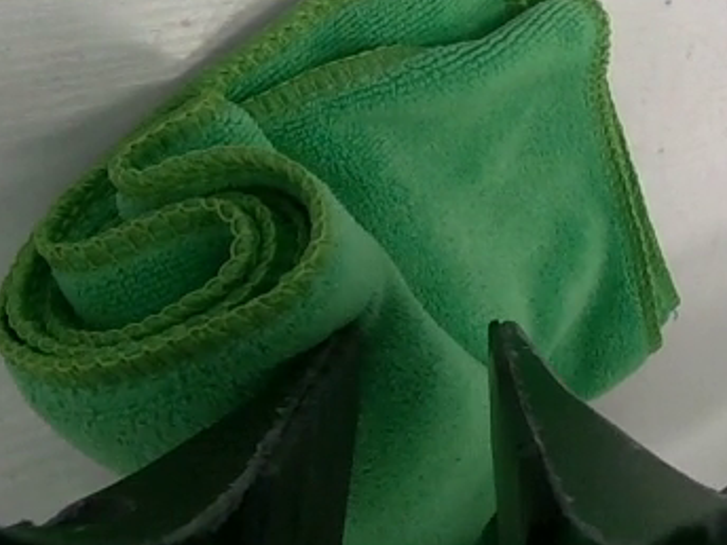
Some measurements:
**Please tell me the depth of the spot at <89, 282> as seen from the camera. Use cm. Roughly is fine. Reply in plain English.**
From where the picture was taken, the spot at <89, 282> is about 14 centimeters away.

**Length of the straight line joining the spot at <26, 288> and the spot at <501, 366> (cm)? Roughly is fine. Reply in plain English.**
Measured point to point, the spot at <26, 288> and the spot at <501, 366> are 8 centimeters apart.

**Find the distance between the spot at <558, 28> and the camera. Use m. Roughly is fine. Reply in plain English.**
The spot at <558, 28> has a depth from the camera of 0.18 meters.

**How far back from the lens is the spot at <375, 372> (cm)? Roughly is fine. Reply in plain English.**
From the lens, the spot at <375, 372> is about 15 centimeters away.

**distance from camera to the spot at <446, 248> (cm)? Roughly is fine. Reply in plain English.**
In camera coordinates, the spot at <446, 248> has a depth of 18 centimeters.

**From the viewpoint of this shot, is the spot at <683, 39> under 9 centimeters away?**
No

